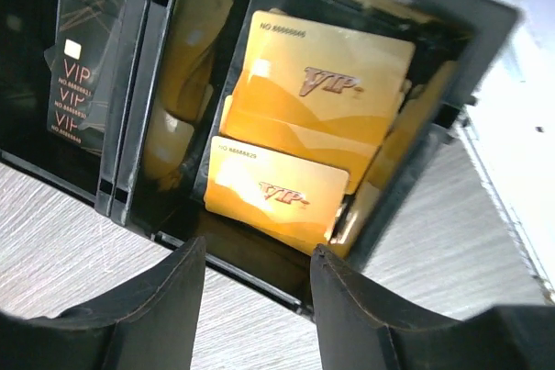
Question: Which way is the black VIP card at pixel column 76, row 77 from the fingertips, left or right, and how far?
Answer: 11.9 centimeters to the left

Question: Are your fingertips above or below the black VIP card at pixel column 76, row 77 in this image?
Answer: below

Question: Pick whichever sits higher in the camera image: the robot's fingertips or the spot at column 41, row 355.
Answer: the robot's fingertips

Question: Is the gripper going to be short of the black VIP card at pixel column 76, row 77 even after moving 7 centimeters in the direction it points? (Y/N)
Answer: Y

